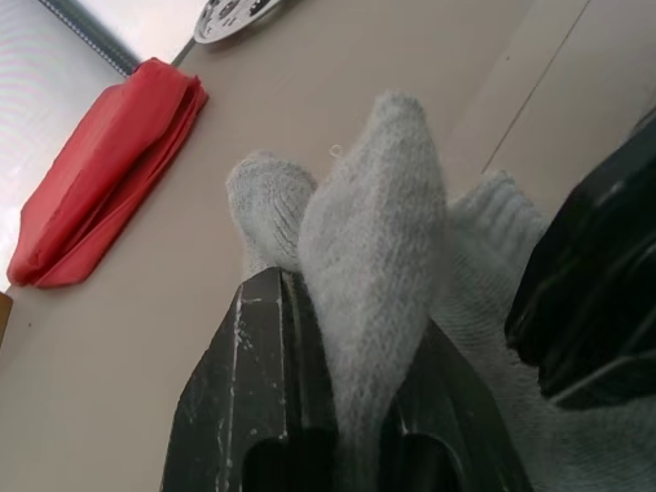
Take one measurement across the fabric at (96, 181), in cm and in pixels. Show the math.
Physical span ≈ 21.1 cm
Endpoints: (25, 284), (176, 70)
Apparent span = √((176 − 25)² + (284 − 70)²) = 262 px
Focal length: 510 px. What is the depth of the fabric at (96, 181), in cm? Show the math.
Depth = focal length × physical span / apparent span = 510 × 21.1 / 262 = 41.1 cm
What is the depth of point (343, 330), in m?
0.061
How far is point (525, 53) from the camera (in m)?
0.188
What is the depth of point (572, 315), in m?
0.073
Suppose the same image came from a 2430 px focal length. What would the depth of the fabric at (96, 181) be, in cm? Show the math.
Depth = focal length × physical span / apparent span = 2430 × 21.1 / 262 = 195.7 cm
